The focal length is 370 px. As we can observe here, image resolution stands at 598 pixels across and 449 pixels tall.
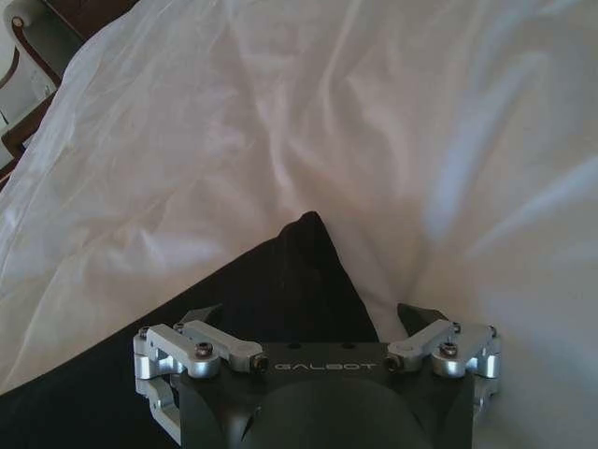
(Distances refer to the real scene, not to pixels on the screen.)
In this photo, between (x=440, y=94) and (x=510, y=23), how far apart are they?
2.48 inches

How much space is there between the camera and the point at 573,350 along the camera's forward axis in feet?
0.436

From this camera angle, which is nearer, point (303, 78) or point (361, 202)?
point (361, 202)

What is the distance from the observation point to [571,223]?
15.3cm

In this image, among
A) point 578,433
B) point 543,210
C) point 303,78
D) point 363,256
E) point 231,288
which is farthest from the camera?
point 303,78

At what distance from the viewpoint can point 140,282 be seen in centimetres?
31.3

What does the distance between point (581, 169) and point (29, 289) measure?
503mm

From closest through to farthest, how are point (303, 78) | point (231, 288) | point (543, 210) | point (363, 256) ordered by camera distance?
point (543, 210) → point (363, 256) → point (231, 288) → point (303, 78)

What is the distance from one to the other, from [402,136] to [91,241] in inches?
13.66

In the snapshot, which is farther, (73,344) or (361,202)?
(73,344)

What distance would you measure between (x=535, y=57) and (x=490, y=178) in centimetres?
8.3

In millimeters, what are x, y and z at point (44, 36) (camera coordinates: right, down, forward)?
(-1690, -1287, 2453)

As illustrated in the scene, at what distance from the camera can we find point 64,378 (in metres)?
0.274

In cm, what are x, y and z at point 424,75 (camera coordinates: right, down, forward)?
(8.7, -10.3, 24.5)

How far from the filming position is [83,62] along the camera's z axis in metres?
1.110

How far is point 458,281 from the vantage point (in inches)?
6.65

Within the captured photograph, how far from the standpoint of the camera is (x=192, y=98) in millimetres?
477

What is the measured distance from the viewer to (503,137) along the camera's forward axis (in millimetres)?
190

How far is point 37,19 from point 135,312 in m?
2.928

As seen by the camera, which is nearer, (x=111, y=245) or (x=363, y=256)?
(x=363, y=256)

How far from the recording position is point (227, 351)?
127 millimetres

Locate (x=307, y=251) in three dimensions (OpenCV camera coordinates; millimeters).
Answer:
(8, 14, 225)

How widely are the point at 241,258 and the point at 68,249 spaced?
28.1 centimetres
